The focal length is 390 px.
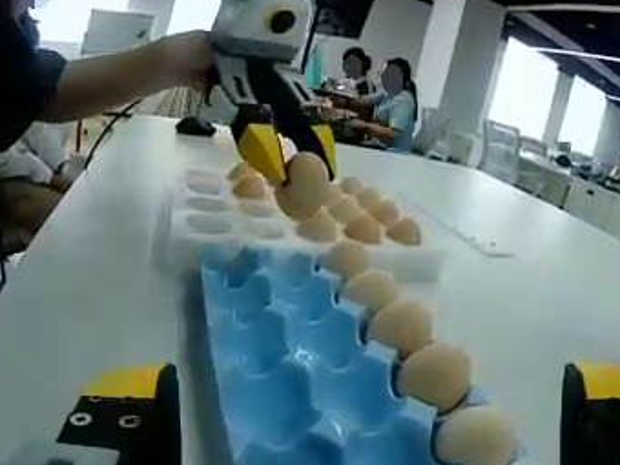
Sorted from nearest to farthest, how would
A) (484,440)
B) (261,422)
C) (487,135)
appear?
(484,440)
(261,422)
(487,135)

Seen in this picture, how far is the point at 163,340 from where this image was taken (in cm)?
24.5

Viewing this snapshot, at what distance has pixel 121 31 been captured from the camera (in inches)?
150.88

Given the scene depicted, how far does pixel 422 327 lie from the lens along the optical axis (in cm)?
23.1

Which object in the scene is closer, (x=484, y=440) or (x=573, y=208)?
(x=484, y=440)

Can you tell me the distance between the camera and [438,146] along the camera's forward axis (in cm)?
404.5

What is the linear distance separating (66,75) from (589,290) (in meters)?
0.736

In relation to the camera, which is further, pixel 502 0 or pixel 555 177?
pixel 502 0

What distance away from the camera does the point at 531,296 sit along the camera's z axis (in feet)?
1.347

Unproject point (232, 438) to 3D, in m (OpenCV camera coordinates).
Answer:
(-0.037, 0.092, 0.152)

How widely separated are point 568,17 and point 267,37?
4980mm

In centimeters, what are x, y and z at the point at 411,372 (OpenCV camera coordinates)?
(5.5, 8.2, 20.5)

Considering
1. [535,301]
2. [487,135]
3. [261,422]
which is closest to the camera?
[261,422]

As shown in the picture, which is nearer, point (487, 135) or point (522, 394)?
point (522, 394)

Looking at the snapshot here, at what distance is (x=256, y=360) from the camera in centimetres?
21.6

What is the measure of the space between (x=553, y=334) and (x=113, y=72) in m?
0.534

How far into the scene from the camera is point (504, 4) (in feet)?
12.293

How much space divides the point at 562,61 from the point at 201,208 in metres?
5.940

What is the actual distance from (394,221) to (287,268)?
0.570 ft

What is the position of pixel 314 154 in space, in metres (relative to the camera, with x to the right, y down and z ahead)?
(0.003, -0.058, 0.280)

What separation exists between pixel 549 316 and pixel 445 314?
14.1 centimetres

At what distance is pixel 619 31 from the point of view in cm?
297.2

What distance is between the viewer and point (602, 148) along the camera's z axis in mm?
4645
